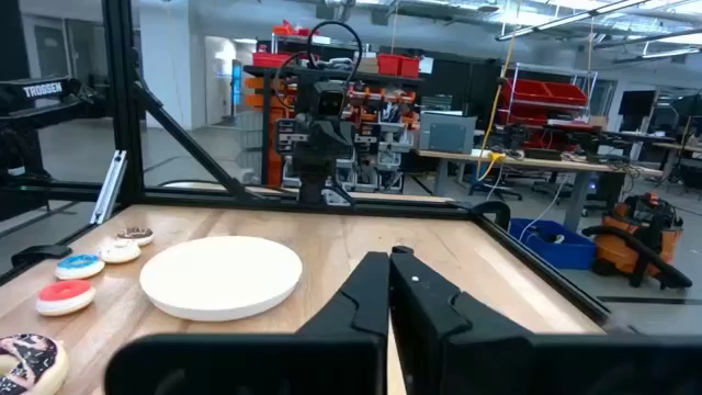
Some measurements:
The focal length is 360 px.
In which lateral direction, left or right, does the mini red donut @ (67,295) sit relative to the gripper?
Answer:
left
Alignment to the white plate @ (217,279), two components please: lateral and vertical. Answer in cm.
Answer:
18.0 to the left / 19.3 down
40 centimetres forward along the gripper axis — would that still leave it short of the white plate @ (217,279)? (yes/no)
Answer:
no
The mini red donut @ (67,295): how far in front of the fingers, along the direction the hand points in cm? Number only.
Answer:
21.4
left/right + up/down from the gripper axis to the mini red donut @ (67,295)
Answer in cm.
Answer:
31.1 to the left / 16.9 down
